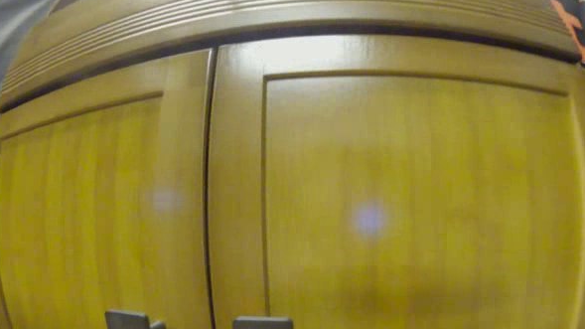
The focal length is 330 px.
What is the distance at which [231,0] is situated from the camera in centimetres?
21.1

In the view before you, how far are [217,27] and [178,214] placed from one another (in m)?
0.147

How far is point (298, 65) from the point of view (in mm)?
188

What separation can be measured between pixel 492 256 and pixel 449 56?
142mm

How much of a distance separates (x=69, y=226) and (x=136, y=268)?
0.075 m

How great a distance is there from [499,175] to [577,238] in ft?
0.257

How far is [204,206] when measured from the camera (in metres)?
0.183

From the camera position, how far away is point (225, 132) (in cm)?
18.7

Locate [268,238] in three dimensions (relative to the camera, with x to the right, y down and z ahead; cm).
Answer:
(-1.4, 4.6, 17.1)

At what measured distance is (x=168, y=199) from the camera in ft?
0.610

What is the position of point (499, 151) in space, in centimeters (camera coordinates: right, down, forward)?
(12.0, -1.5, 16.0)

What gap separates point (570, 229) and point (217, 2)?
1.002ft

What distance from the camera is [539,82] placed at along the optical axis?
16.1 centimetres

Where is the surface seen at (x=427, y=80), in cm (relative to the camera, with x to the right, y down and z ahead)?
(7.8, -6.1, 17.4)

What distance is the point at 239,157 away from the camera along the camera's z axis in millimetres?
183

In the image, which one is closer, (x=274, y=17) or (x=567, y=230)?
(x=567, y=230)

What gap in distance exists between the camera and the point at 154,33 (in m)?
0.212

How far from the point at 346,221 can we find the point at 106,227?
0.525 ft

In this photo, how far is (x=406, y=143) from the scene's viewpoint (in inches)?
6.66

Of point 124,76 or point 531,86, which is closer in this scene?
point 531,86
